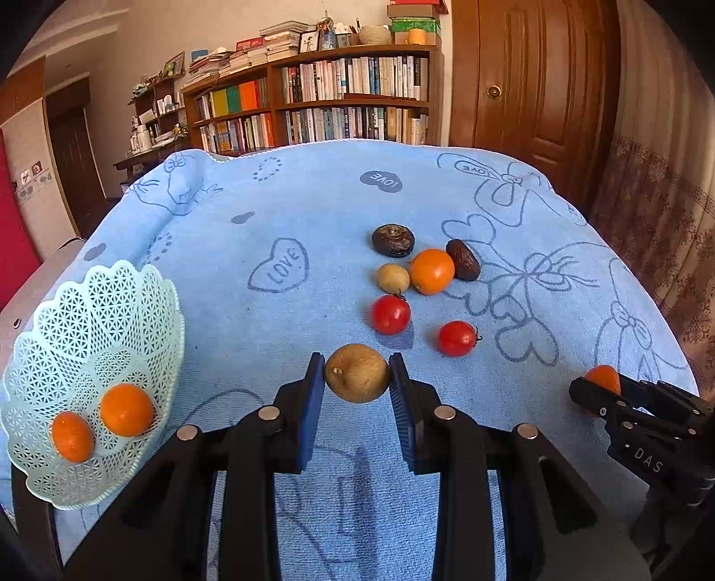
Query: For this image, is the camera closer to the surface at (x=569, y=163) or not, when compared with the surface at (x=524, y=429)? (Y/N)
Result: N.
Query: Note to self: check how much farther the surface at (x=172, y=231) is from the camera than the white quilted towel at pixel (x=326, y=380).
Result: Not in this picture.
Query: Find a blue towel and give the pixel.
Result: (x=313, y=214)
